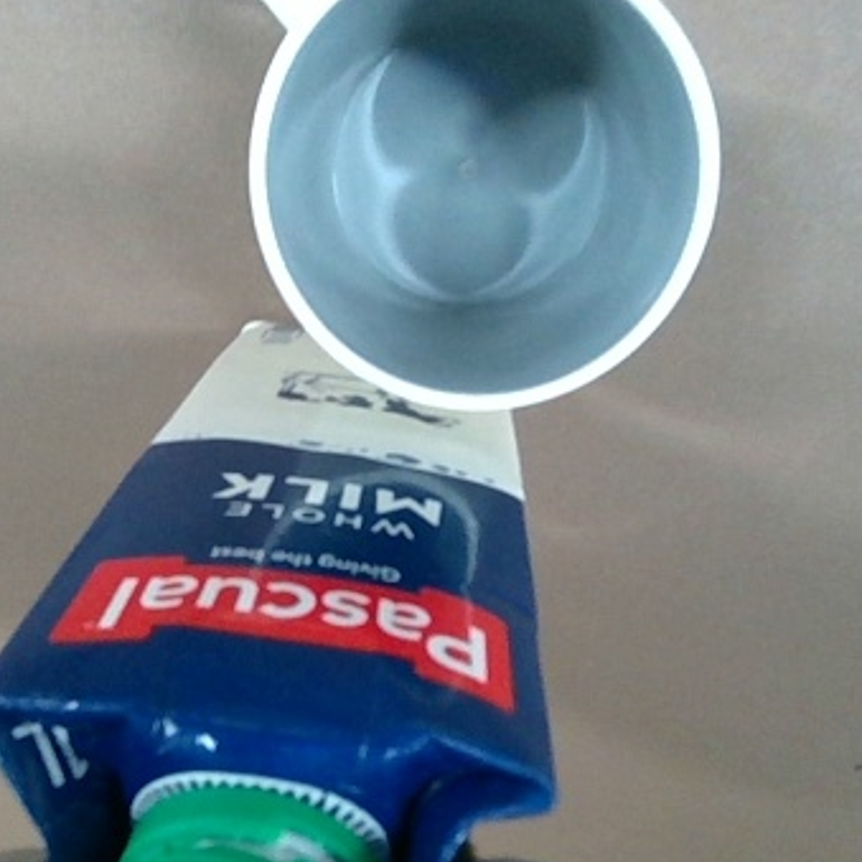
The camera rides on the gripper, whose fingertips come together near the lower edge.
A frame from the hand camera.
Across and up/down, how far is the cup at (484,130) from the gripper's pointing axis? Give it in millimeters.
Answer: Right: 47 millimeters / up: 143 millimeters
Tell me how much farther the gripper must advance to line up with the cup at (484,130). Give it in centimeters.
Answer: About 10.5 centimeters
